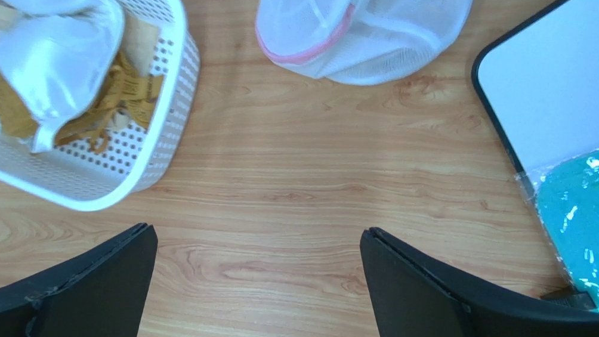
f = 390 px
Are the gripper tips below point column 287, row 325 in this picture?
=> no
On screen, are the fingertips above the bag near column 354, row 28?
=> no
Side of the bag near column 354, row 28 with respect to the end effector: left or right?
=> right
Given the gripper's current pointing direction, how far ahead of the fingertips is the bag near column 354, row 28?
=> 22.8 cm
